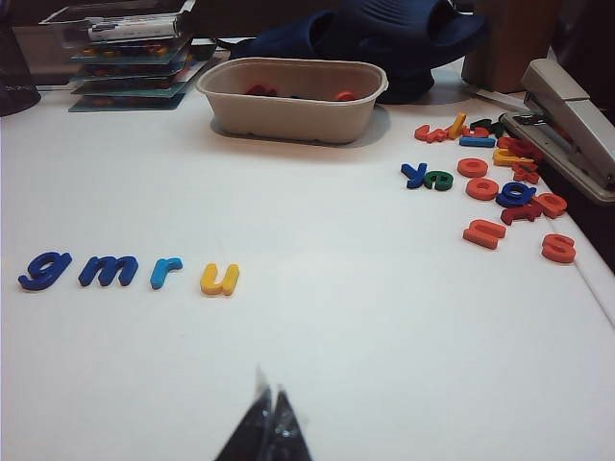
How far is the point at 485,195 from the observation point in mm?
346

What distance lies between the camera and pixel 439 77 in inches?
22.15

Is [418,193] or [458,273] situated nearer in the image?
[458,273]

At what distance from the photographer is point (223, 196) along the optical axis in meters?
0.366

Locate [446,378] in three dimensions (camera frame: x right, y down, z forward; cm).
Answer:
(6.8, 7.6, 22.4)

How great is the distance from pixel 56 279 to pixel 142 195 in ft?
0.342

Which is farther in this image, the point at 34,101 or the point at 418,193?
the point at 34,101

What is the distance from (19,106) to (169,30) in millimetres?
201

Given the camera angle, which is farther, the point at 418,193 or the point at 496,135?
the point at 496,135

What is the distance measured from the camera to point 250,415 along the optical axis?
21.1cm

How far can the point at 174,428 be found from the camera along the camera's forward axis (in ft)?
0.682

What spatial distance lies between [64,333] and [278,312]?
124 mm

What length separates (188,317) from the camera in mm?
263

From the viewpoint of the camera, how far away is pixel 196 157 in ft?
1.375

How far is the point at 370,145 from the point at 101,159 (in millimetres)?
260

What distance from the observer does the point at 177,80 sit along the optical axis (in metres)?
0.543

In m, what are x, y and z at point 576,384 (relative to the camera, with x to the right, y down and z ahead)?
(0.131, 0.078, 0.219)
